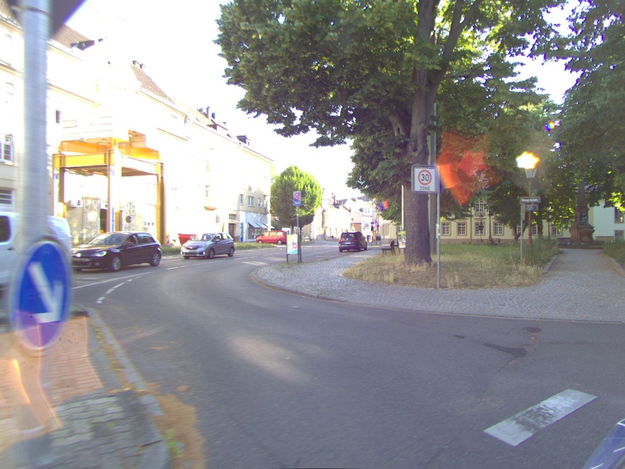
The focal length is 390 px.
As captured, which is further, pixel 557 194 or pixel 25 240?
pixel 557 194

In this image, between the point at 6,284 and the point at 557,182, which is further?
the point at 557,182

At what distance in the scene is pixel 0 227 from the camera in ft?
29.1

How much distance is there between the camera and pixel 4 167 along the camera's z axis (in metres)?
26.0

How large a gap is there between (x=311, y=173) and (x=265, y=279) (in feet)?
186

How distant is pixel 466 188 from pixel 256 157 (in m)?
49.2

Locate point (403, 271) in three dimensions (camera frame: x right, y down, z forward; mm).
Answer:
(2600, 1000, 11018)

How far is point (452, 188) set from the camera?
66.4 feet

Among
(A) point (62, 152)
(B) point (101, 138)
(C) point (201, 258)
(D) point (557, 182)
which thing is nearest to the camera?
(C) point (201, 258)

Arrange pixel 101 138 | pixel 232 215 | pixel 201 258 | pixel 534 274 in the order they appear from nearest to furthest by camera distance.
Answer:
1. pixel 534 274
2. pixel 201 258
3. pixel 101 138
4. pixel 232 215

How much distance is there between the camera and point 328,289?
9659 mm

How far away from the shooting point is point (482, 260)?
13.2 meters

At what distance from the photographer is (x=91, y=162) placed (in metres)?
25.3

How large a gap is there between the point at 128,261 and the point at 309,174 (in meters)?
50.0

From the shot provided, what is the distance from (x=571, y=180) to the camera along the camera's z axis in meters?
41.8

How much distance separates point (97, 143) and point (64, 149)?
2027 mm

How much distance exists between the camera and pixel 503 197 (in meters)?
39.8

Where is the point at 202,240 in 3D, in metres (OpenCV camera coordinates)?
(-6.13, 0.36, 21.86)

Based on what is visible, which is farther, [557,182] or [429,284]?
[557,182]

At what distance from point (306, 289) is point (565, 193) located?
44.2 m

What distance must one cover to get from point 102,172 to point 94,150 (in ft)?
9.27

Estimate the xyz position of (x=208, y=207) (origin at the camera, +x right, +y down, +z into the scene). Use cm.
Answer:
(-1340, -337, 5025)

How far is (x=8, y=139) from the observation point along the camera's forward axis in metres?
27.9
